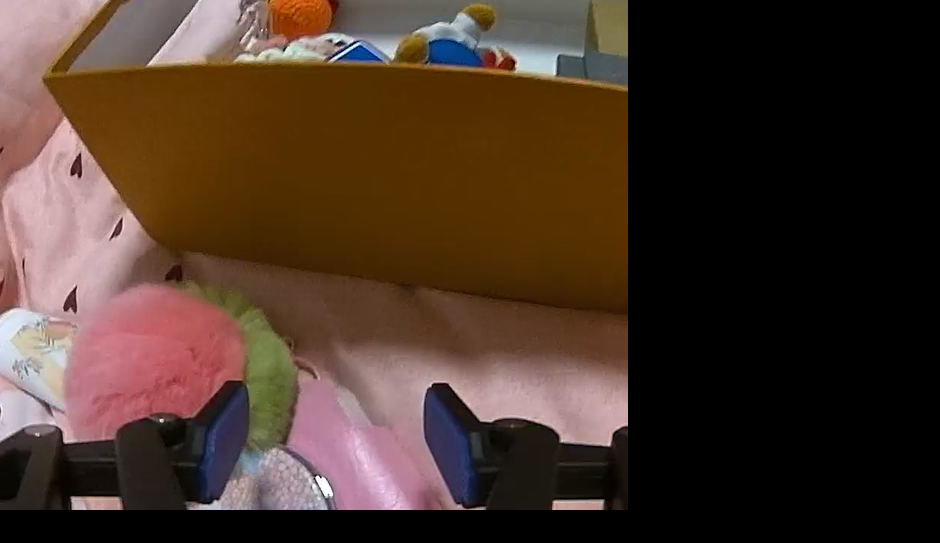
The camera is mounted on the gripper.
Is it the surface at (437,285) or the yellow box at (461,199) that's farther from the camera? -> the surface at (437,285)
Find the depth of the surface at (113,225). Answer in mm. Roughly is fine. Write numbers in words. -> three hundred eleven millimetres
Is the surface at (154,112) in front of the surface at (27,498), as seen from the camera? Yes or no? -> no
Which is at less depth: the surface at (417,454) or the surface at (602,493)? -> the surface at (602,493)
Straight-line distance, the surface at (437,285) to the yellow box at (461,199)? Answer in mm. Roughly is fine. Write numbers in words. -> fifty-eight millimetres
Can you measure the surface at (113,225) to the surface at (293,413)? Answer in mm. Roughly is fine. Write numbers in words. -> one hundred sixty-four millimetres
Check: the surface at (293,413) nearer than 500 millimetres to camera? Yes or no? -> yes
